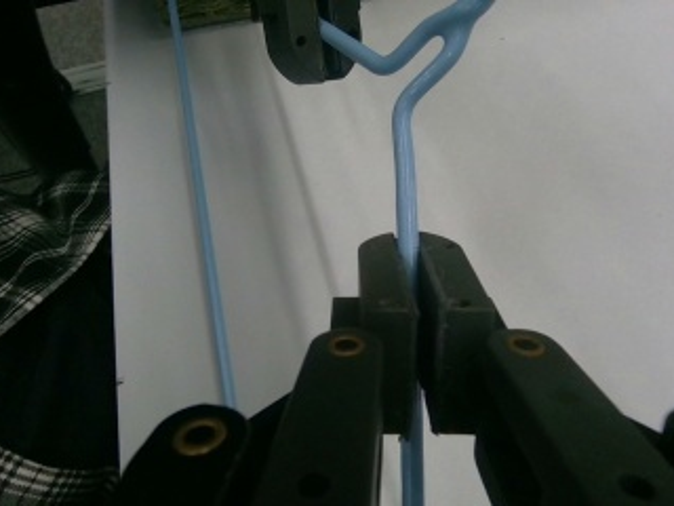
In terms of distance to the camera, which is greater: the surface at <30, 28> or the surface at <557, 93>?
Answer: the surface at <30, 28>
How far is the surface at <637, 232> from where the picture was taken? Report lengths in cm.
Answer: 24.0 centimeters
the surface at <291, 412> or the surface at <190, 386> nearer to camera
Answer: the surface at <291, 412>
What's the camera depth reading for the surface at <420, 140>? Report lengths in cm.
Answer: 27.5 centimeters
